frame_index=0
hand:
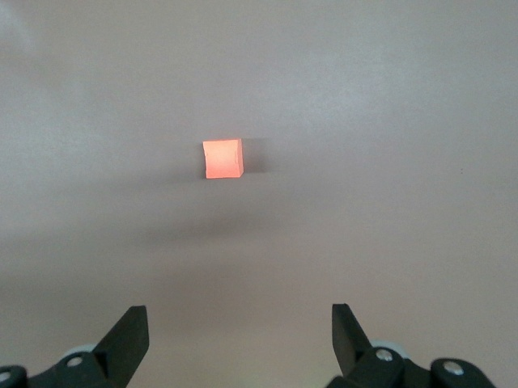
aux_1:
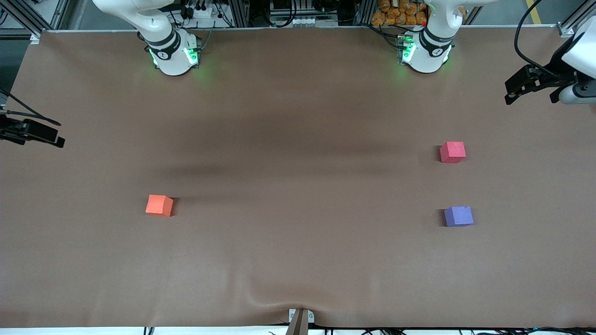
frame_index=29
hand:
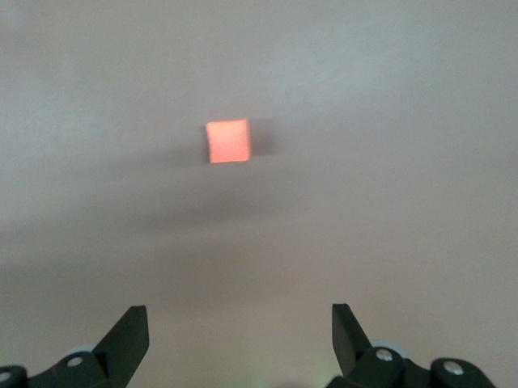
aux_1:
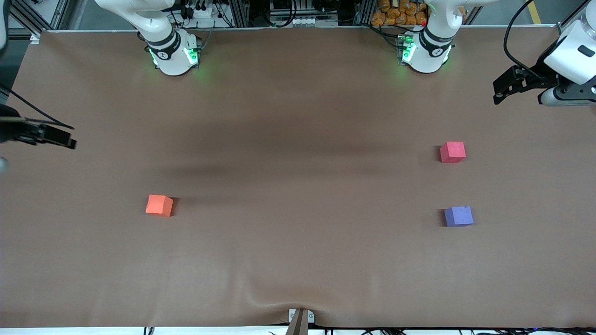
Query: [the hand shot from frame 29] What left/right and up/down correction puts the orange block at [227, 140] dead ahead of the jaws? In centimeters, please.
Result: Adjust 3.9 cm to the left and 10.8 cm up.
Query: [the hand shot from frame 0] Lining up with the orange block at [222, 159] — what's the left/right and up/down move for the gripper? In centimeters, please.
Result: 5.0 cm to the left and 7.7 cm up should do it.
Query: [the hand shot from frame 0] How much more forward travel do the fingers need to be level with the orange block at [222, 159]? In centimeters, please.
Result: 38.3 cm or so.
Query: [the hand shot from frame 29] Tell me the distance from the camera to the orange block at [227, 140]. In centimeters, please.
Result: The camera is 49.8 cm from the orange block at [227, 140].
